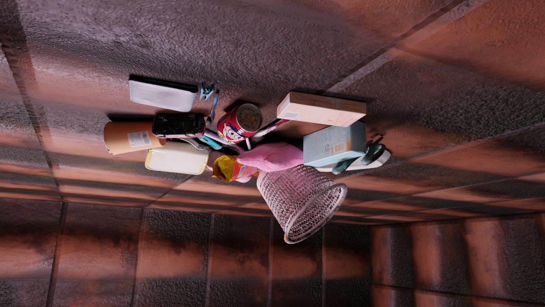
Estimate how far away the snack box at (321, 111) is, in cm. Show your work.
Opposite edges: (279, 103), (364, 115)
Real size: about 16.9 cm
Apparent size = sqrt((364 - 279)^2 + (115 - 103)^2) = 86 px
Focal length: about 390 px
Depth = focal length * real size / apparent size = 390 * 16.9 / 86 = 76.6 cm
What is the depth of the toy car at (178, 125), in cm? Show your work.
Opposite edges: (152, 126), (205, 124)
Real size: about 11.8 cm
Apparent size = sqrt((205 - 152)^2 + (126 - 124)^2) = 53 px
Depth = focal length * real size / apparent size = 390 * 11.8 / 53 = 86.8 cm
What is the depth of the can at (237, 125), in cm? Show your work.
Opposite edges: (218, 134), (261, 112)
Real size: about 9.9 cm
Apparent size = sqrt((261 - 218)^2 + (134 - 112)^2) = 48 px
Depth = focal length * real size / apparent size = 390 * 9.9 / 48 = 80.4 cm
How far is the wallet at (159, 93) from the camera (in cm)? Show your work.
Opposite edges: (128, 86), (196, 97)
Real size: about 12.8 cm
Apparent size = sqrt((196 - 128)^2 + (97 - 86)^2) = 69 px
Depth = focal length * real size / apparent size = 390 * 12.8 / 69 = 72.3 cm
